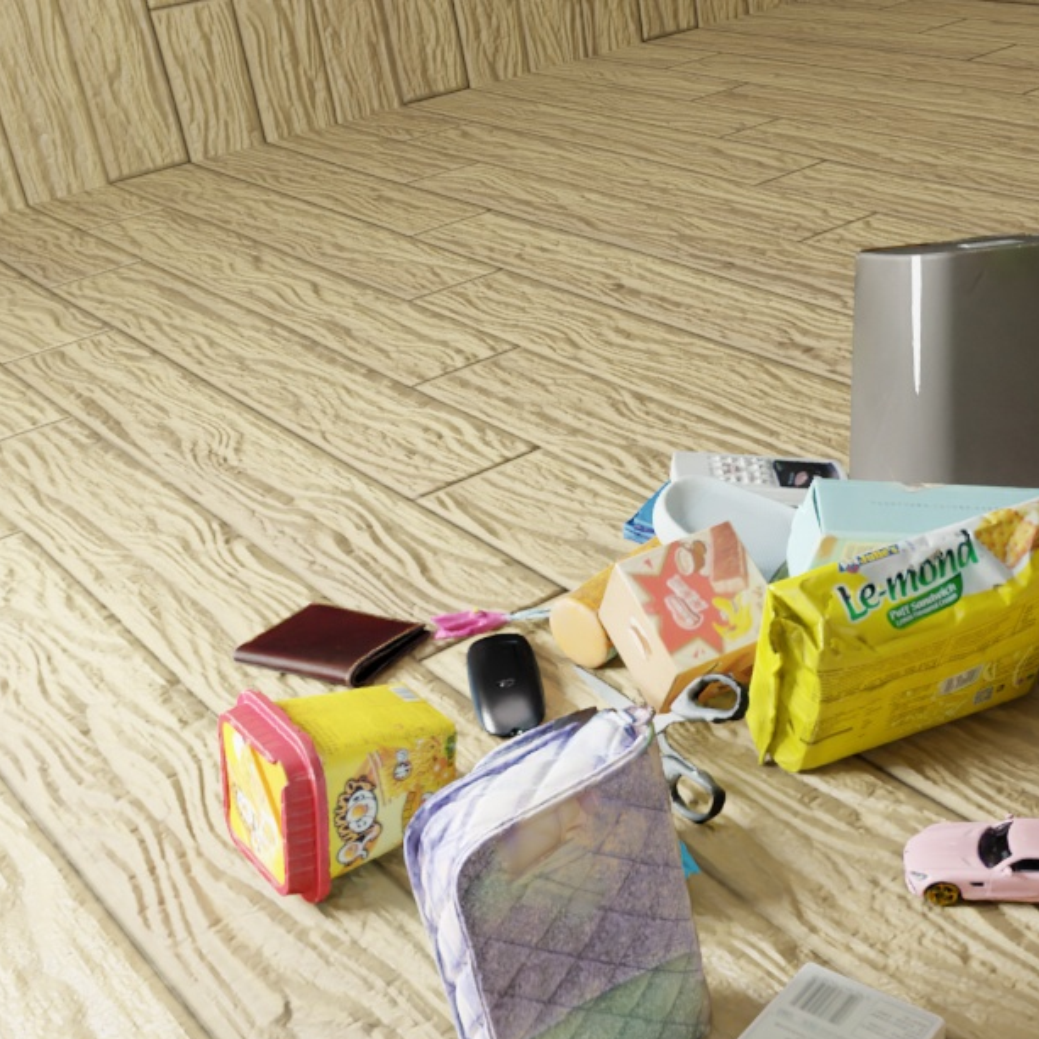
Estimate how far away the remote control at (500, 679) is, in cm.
113.6
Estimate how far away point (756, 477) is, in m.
1.30
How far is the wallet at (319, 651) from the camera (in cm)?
121.0
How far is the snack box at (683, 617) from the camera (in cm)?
108.6
